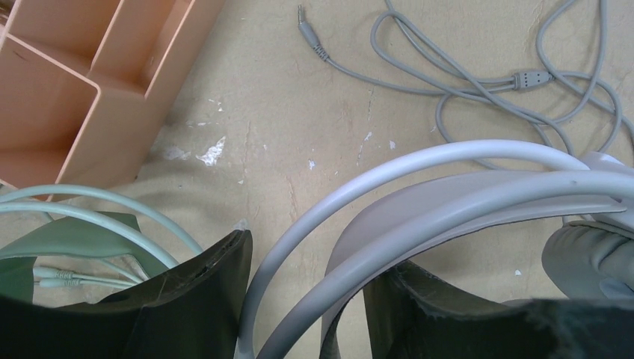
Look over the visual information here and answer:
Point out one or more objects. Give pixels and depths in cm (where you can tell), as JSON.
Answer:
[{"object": "grey cord", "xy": [463, 82]}, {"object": "white headband", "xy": [448, 152], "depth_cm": 10.4}]

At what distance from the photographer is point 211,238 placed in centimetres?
29.2

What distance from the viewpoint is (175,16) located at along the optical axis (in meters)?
0.25

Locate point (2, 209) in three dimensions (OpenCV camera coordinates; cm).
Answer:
(-17.3, 1.5, 17.3)

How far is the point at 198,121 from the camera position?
0.28 meters

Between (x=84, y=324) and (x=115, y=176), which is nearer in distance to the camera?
(x=84, y=324)

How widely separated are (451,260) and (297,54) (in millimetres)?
226

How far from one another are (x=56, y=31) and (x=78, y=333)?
0.804 feet

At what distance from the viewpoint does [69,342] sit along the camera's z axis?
4.5 cm

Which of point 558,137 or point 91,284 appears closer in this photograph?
point 558,137

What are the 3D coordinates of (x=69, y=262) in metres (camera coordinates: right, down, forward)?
(-0.236, 0.074, 0.297)

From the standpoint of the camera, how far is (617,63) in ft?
0.86

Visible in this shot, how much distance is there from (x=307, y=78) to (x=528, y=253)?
0.823 ft

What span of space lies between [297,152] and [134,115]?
0.416 ft

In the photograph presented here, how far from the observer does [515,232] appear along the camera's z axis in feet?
0.94

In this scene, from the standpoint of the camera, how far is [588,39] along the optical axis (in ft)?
0.86

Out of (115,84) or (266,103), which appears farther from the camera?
(266,103)

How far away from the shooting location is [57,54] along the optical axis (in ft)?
0.65
